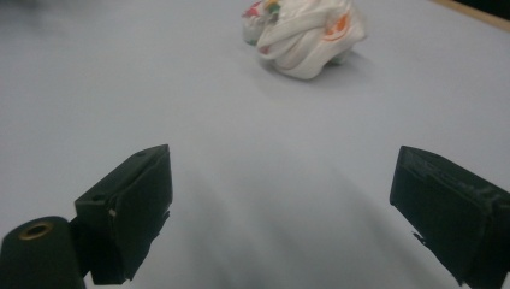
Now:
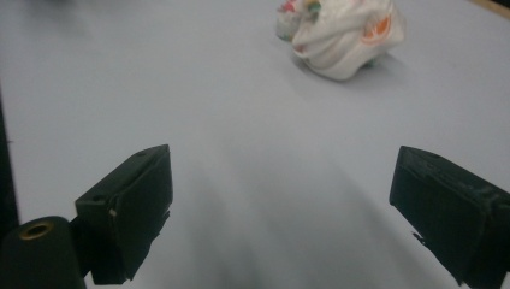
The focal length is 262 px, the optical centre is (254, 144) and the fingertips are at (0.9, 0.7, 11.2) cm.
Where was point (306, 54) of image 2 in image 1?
[270, 55]
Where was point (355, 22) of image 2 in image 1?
[314, 20]
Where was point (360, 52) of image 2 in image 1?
[322, 50]
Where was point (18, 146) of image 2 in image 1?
out of view
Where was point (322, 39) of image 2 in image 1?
[285, 38]
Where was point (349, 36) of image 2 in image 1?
[310, 35]
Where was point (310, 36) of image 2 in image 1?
[273, 37]
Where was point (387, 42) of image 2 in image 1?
[349, 39]
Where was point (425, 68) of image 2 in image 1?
[390, 63]
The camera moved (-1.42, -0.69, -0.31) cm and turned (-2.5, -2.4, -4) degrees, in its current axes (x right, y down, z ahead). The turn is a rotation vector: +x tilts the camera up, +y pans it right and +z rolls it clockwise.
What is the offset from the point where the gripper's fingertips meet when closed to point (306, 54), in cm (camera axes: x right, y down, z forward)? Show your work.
Same point in image 1: (270, 55)
Lens distortion: small
With the camera's turn undone = (270, 55) rotated by (2.5, 2.4, 4) degrees = (288, 43)
Shift in x = 288 - 306 = -18 px
Pixels from centre = 288 - 254 = 34 px
Depth = (focal length * move right - pixels from centre * move ahead) / shift = (262 * (-1.42) - 34 * (-0.31)) / (-18) = (-372.04 - (-10.54)) / (-18) = -361.5 / (-18) = 20.1 cm
Right of the camera = (x - centre x) * depth / focal length = (306 - 254) * 20.1 / 262 = 4.0 cm
Down from the camera = (y - centre y) * depth / focal length = (54 - 144) * 20.1 / 262 = -6.9 cm
Offset = (right, down, depth) - fingertips = (4.0, -6.9, 20.1) - (0.9, 0.7, 11.2) = (3.1, -7.6, 8.9) cm
Would closing now pinch that exact spot? no
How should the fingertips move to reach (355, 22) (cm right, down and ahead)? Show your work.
Same point in image 1: (314, 20)
Lens distortion: small
With the camera's turn undone = (314, 20) rotated by (2.5, 2.4, 4) degrees = (336, 9)
Shift in x = 336 - 355 = -19 px
Pixels from centre = 336 - 254 = 82 px
Depth = (focal length * move right - pixels from centre * move ahead) / shift = (262 * (-1.42) - 82 * (-0.31)) / (-19) = (-372.04 - (-25.42)) / (-19) = -346.62 / (-19) = 18.2 cm
Right of the camera = (x - centre x) * depth / focal length = (355 - 254) * 18.2 / 262 = 7.0 cm
Down from the camera = (y - centre y) * depth / focal length = (22 - 144) * 18.2 / 262 = -8.5 cm
Offset = (right, down, depth) - fingertips = (7.0, -8.5, 18.2) - (0.9, 0.7, 11.2) = (6.1, -9.2, 7.0) cm
Would closing now pinch that exact spot? no
